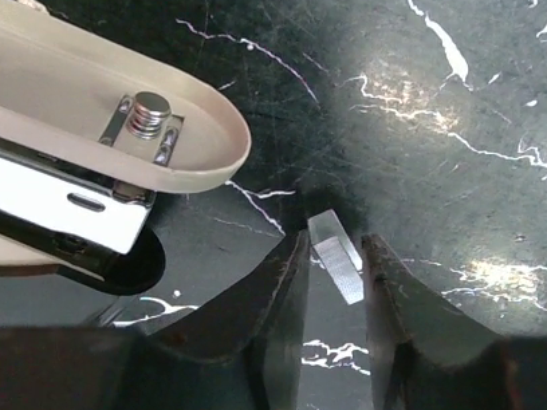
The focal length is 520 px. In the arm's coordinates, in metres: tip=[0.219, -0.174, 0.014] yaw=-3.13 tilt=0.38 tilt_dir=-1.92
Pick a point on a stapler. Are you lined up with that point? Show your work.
Stapler: at (51, 131)
Going straight down, the gripper lands at: (334, 245)
Gap right in the image ≈ -0.052 m
Gap up in the image ≈ 0.054 m
Image right, in the arm's axes = (cos(yaw), sin(yaw)) = (cos(-3.13), sin(-3.13)) = (-1.000, -0.012)
Image up, in the arm's axes = (-sin(yaw), cos(yaw)) = (0.012, -1.000)
Move = gap right * image right + gap up * image up = -0.052 * (-1.000, -0.012) + 0.054 * (0.012, -1.000) = (0.053, -0.053) m
Target = tip + move = (0.219, -0.174) + (0.053, -0.053) = (0.272, -0.227) m
Distance to move = sqrt(0.053^2 + (-0.053)^2) = 0.075 m
Lined up (within 0.02 m)? 0.075 >= 0.02, so no
